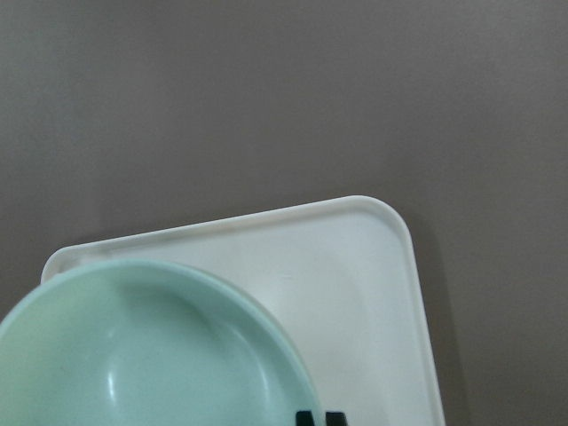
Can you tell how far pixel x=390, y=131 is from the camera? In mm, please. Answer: 276 millimetres
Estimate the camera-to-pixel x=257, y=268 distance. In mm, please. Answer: 301 millimetres
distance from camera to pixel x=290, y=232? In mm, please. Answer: 294 millimetres
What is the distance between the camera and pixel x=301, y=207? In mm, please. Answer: 289 millimetres
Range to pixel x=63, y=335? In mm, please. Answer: 203 millimetres
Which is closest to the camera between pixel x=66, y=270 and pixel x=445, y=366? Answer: pixel x=445, y=366
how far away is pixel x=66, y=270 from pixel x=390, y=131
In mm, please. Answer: 288 millimetres
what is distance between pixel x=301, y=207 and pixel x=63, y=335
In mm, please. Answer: 163 millimetres
